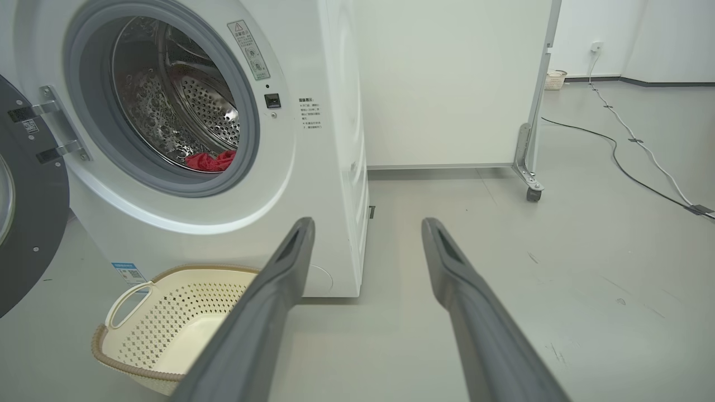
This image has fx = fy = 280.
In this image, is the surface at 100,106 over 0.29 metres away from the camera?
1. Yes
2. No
1.
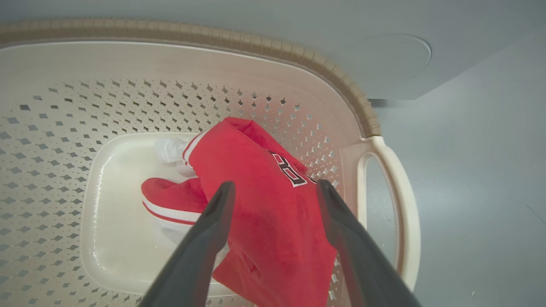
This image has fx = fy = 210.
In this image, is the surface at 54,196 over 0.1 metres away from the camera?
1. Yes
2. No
1.
